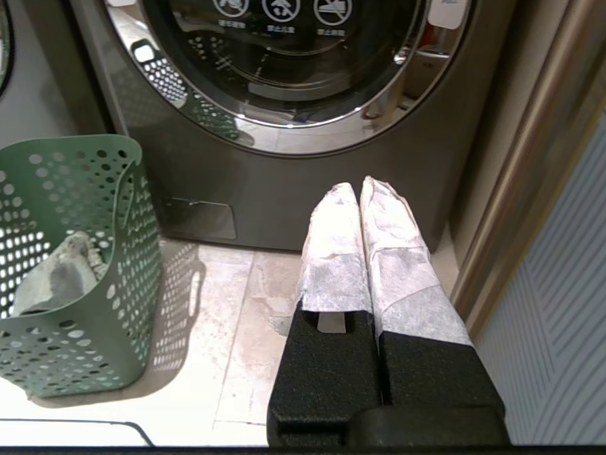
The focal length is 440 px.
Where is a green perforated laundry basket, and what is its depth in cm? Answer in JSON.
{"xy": [54, 186], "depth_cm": 85.7}
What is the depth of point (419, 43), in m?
0.657
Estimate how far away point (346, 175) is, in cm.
83.4
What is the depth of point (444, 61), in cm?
67.3
